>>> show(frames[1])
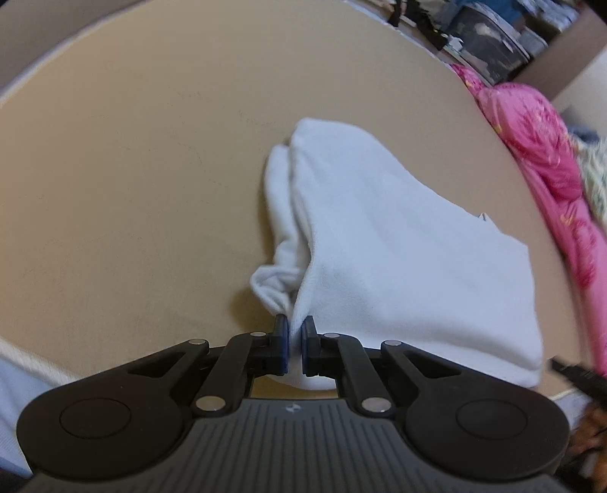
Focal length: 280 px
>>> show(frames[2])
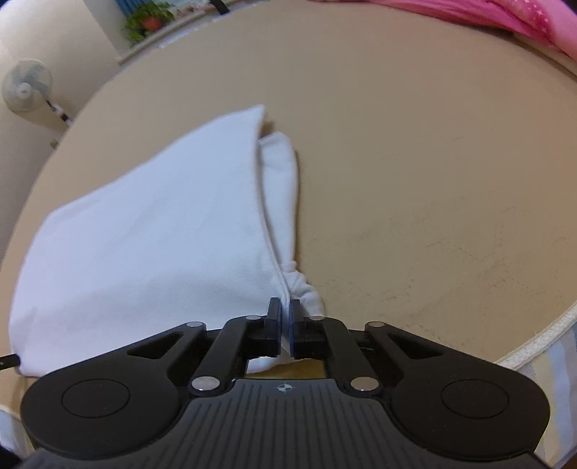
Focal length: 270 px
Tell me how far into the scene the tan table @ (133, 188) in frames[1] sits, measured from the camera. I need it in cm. Approximately 20.8 cm.
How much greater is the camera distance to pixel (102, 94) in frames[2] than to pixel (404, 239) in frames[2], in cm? Approximately 71.8 cm.
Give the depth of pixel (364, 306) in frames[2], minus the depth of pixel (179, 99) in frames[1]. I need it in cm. -10.1 cm.
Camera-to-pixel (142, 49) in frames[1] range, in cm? Approximately 29.1 cm.
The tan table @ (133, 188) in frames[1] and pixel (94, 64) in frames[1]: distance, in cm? Approximately 24.5 cm.
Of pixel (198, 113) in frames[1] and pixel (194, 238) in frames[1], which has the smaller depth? Pixel (194, 238) in frames[1].
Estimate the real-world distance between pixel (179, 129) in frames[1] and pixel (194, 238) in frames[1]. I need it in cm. Approximately 12.9 cm.
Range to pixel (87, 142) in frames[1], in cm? Approximately 20.5 cm.
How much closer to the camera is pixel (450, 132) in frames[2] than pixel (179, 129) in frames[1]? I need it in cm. 3.4 cm.
